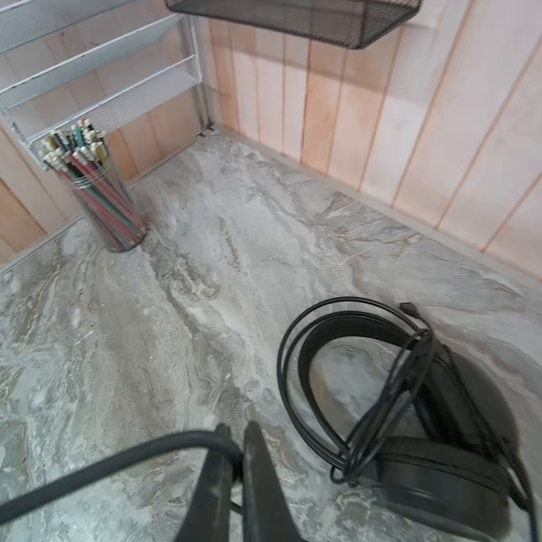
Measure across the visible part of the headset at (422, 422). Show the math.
Actual span ≈ 13.8 cm
Endpoints: (363, 485), (476, 366)
Apparent span = √((476 − 363)² + (485 − 366)²) = 164 px
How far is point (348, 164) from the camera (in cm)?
55.3
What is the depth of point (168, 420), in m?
0.37
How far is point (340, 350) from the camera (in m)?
0.38
